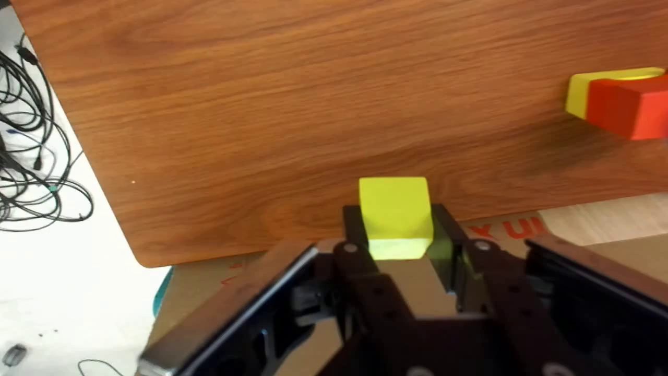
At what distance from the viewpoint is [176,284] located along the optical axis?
0.395 metres

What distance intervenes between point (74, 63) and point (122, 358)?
167.9 cm

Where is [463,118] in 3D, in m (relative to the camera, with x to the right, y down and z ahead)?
(0.111, -0.060, 0.328)

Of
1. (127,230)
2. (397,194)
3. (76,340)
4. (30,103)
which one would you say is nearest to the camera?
(397,194)

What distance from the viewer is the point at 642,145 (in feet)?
1.083

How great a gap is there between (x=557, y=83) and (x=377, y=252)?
0.249 metres

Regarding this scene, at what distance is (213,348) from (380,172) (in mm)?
282

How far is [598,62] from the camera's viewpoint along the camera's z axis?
304 mm

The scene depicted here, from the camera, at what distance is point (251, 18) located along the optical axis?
29.9cm

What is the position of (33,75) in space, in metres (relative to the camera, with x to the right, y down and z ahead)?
(-0.875, -0.331, 1.114)

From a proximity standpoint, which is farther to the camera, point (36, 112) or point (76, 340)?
point (76, 340)

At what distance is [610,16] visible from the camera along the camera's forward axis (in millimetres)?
290

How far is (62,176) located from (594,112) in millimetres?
1442

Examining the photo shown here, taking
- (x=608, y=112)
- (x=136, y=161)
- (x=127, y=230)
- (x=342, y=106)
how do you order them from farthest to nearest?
(x=127, y=230)
(x=136, y=161)
(x=342, y=106)
(x=608, y=112)

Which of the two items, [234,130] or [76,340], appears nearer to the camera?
[234,130]

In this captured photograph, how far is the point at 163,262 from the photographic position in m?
0.408

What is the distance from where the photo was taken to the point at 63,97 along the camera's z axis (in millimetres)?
332

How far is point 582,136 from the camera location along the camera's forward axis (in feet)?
1.082

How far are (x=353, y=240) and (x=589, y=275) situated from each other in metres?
0.072

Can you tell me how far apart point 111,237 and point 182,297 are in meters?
1.149

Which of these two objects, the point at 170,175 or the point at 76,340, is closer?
the point at 170,175

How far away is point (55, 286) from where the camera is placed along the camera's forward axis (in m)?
1.440

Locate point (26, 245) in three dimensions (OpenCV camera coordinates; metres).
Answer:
(-1.092, 0.199, 1.360)
